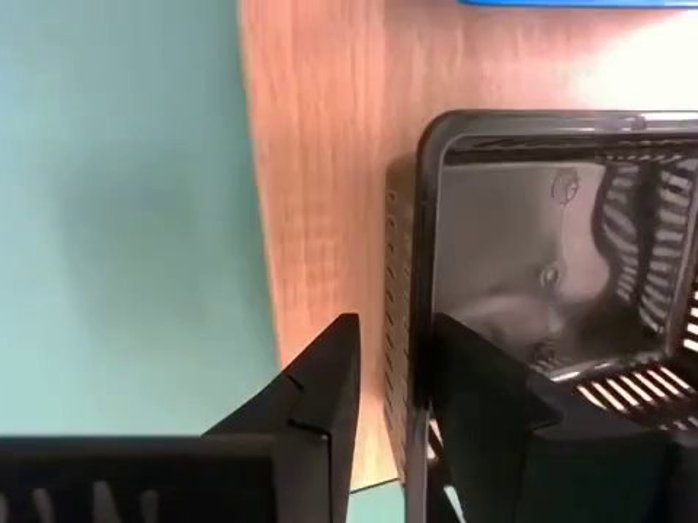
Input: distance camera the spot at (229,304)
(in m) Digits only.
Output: 0.183
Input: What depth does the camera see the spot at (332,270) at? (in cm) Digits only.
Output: 15.1
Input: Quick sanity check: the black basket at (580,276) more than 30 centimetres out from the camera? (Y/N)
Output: N
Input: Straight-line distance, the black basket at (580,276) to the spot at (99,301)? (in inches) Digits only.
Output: 6.9
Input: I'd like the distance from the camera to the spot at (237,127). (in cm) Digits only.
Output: 16.5
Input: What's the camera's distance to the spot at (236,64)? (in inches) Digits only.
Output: 6.3
